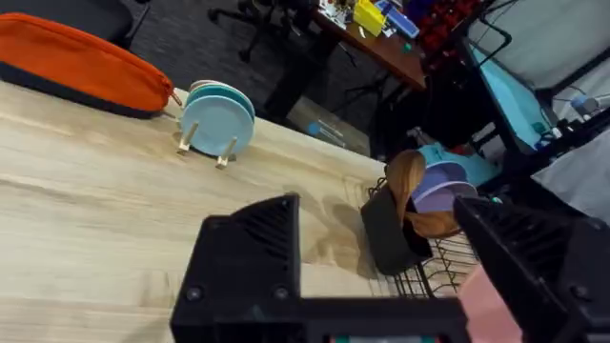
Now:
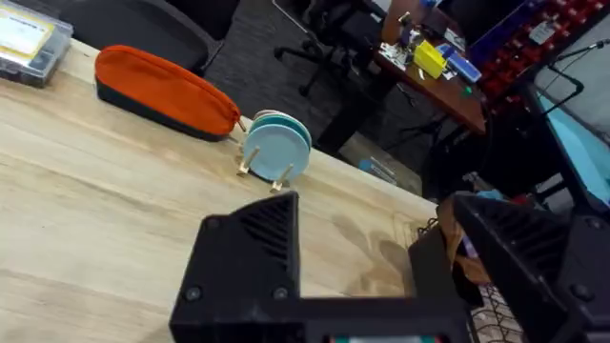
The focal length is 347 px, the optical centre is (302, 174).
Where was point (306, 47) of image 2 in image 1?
[242, 8]
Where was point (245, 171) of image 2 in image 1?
[186, 148]
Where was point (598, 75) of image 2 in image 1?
[523, 26]
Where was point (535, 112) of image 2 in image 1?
[469, 65]
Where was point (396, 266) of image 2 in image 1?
[350, 228]
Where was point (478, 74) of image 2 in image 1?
[416, 30]
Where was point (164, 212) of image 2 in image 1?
[97, 203]
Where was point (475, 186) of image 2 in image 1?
[418, 140]
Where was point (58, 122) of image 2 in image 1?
out of view
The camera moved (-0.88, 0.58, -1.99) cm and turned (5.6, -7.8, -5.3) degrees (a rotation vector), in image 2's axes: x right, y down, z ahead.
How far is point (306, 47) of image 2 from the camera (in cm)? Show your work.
In image 1: (242, 8)
Lens distortion: small
With the camera's turn undone = (242, 8) rotated by (-5.6, 7.8, 5.3) degrees = (304, 47)
Parallax in x = 304 - 306 = -2 px, too small to triangulate
Depth: about 281.6 cm
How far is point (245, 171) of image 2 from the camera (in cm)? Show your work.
In image 1: (186, 148)
Lens distortion: small
With the camera's turn undone = (186, 148) rotated by (-5.6, 7.8, 5.3) degrees = (238, 174)
Parallax in x = 238 - 245 = -7 px, too small to triangulate
Depth: about 61.7 cm
